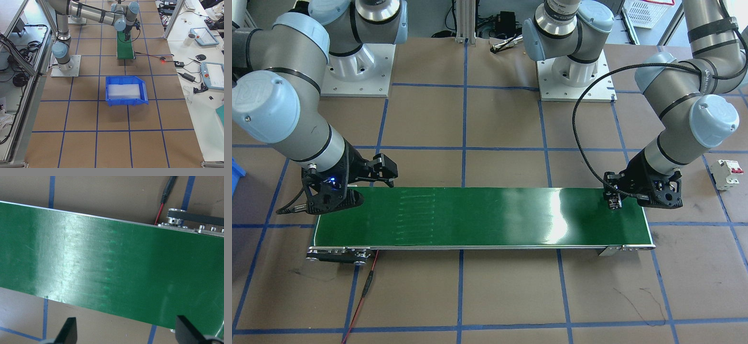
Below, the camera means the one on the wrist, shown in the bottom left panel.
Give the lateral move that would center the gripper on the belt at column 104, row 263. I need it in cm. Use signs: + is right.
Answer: -2.5
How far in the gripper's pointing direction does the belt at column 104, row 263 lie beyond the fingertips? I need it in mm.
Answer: 95
